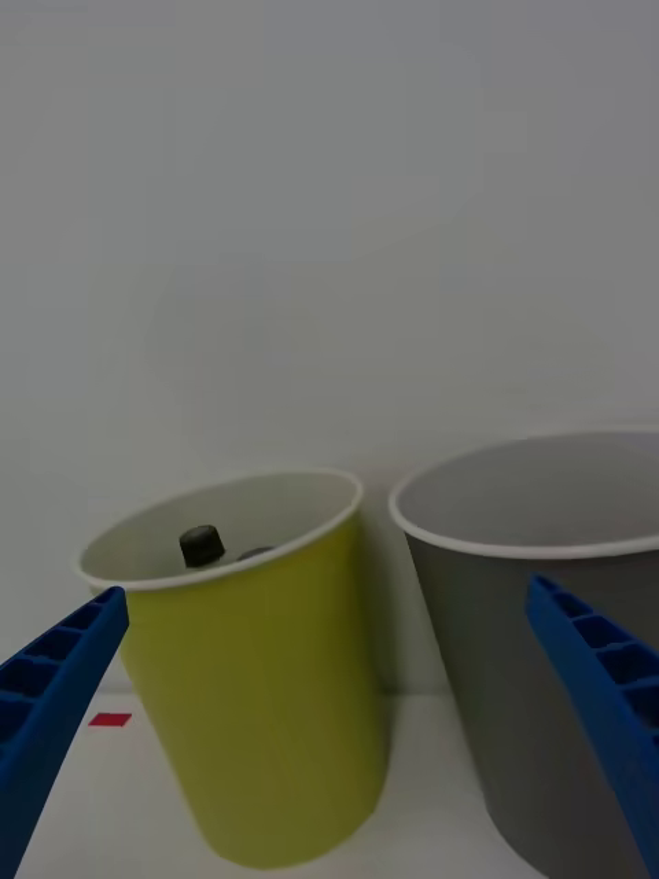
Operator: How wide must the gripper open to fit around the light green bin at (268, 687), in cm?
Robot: Maybe 15.8 centimeters.
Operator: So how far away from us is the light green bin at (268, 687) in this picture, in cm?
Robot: The camera is 32.1 centimeters from the light green bin at (268, 687).
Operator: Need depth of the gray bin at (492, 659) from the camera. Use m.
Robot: 0.278 meters from the camera.
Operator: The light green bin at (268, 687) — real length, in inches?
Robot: Somewhere around 11.0 inches.
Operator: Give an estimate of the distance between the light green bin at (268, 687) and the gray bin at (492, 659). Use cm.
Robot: It's about 13.3 centimeters.
